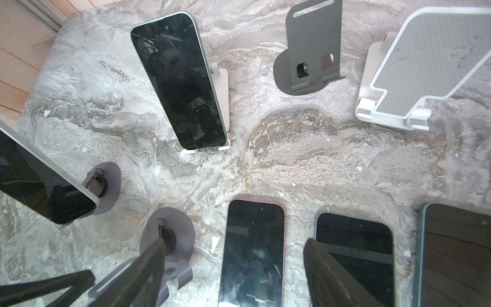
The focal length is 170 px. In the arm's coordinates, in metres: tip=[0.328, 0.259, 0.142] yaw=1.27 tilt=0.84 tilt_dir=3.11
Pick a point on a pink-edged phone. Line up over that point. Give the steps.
Pink-edged phone: at (252, 247)
Going straight down, the gripper lands at: (260, 229)
Gap right in the picture ≈ -0.011 m
Gap up in the picture ≈ -0.018 m
Picture right, in the arm's axes = (cos(yaw), sin(yaw)) = (cos(1.27), sin(1.27)) = (0.296, 0.955)
Picture up, in the arm's axes = (-sin(yaw), cos(yaw)) = (-0.955, 0.296)
Move = gap right × picture right + gap up × picture up = -0.011 × (0.296, 0.955) + (-0.018) × (-0.955, 0.296) = (0.014, -0.016) m
Target = tip + move = (0.328, 0.259) + (0.014, -0.016) = (0.342, 0.243) m
Length of the move = √(0.014² + (-0.016)²) = 0.021 m
Lined up before moving (within 0.02 m)? 0.021 ≥ 0.02, so no
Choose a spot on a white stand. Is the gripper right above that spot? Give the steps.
White stand: at (222, 90)
Going straight down, the gripper lands at: (260, 229)
Gap right in the picture ≈ -0.048 m
Gap up in the picture ≈ 0.192 m
Picture right, in the arm's axes = (cos(yaw), sin(yaw)) = (cos(1.27), sin(1.27)) = (0.296, 0.955)
Picture up, in the arm's axes = (-sin(yaw), cos(yaw)) = (-0.955, 0.296)
Move = gap right × picture right + gap up × picture up = -0.048 × (0.296, 0.955) + 0.192 × (-0.955, 0.296) = (-0.198, 0.011) m
Target = tip + move = (0.328, 0.259) + (-0.198, 0.011) = (0.130, 0.270) m
Length of the move = √((-0.198)² + 0.011²) = 0.198 m
Lined up (within 0.02 m)? 0.198 ≥ 0.02, so no
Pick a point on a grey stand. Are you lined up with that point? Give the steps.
Grey stand: at (313, 45)
Going straight down, the gripper lands at: (260, 229)
Gap right in the picture ≈ 0.079 m
Gap up in the picture ≈ 0.186 m
Picture right, in the arm's axes = (cos(yaw), sin(yaw)) = (cos(1.27), sin(1.27)) = (0.296, 0.955)
Picture up, in the arm's axes = (-sin(yaw), cos(yaw)) = (-0.955, 0.296)
Move = gap right × picture right + gap up × picture up = 0.079 × (0.296, 0.955) + 0.186 × (-0.955, 0.296) = (-0.154, 0.131) m
Target = tip + move = (0.328, 0.259) + (-0.154, 0.131) = (0.174, 0.390) m
Length of the move = √((-0.154)² + 0.131²) = 0.202 m
Lined up (within 0.02 m)? 0.202 ≥ 0.02, so no
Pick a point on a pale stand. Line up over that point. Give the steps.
Pale stand: at (425, 66)
Going straight down, the gripper lands at: (260, 229)
Gap right in the picture ≈ 0.164 m
Gap up in the picture ≈ 0.133 m
Picture right, in the arm's axes = (cos(yaw), sin(yaw)) = (cos(1.27), sin(1.27)) = (0.296, 0.955)
Picture up, in the arm's axes = (-sin(yaw), cos(yaw)) = (-0.955, 0.296)
Move = gap right × picture right + gap up × picture up = 0.164 × (0.296, 0.955) + 0.133 × (-0.955, 0.296) = (-0.078, 0.196) m
Target = tip + move = (0.328, 0.259) + (-0.078, 0.196) = (0.250, 0.455) m
Length of the move = √((-0.078)² + 0.196²) = 0.211 m
Lined up before moving (within 0.02 m)? 0.211 ≥ 0.02, so no
